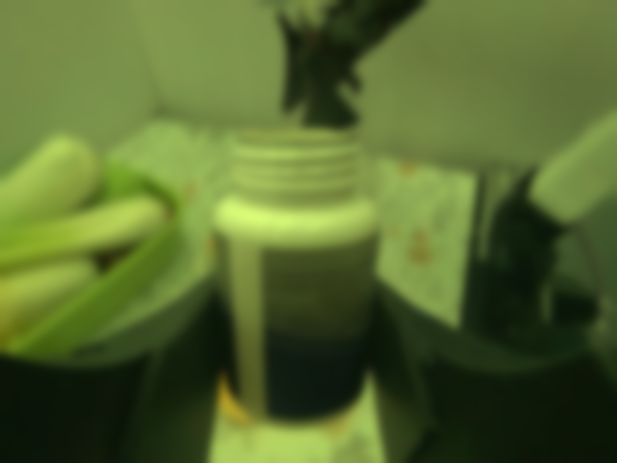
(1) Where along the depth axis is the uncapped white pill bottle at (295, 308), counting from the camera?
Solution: 10.0 centimetres
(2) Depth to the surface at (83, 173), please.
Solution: 43.4 centimetres
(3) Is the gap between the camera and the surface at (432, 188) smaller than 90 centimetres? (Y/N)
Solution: Y
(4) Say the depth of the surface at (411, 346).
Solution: 8.0 centimetres
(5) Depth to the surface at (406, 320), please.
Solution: 9.3 centimetres
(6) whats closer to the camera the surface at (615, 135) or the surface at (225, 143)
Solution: the surface at (615, 135)
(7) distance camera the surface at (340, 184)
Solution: 9.7 centimetres
